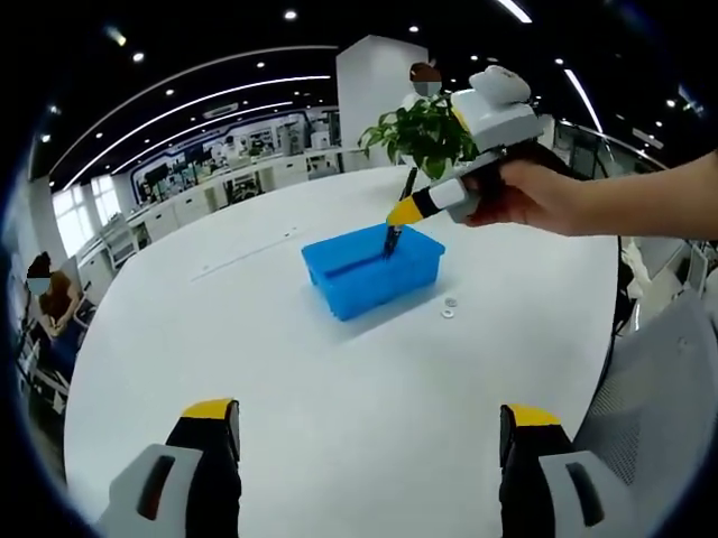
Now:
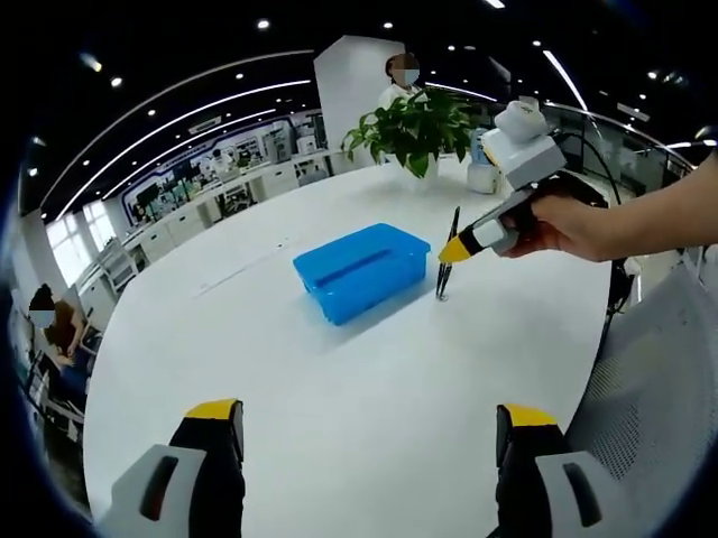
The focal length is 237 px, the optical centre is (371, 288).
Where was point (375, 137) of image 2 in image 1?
[393, 136]
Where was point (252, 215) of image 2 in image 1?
[260, 203]
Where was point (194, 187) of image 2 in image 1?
[204, 171]
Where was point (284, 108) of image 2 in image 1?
[301, 101]
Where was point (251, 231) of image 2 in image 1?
[259, 218]
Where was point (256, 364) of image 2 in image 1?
[253, 353]
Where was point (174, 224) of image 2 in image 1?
[180, 206]
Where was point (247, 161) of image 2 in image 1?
[259, 151]
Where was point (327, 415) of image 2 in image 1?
[326, 413]
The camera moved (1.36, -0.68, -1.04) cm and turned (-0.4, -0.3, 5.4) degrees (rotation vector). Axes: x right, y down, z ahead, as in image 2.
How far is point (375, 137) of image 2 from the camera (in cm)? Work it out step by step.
Match in image 1: (393, 136)
Lens distortion: too large to triangulate
Depth: about 57.9 cm
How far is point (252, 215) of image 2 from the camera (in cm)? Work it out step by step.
Match in image 1: (260, 203)
Lens distortion: too large to triangulate
Depth: about 77.5 cm
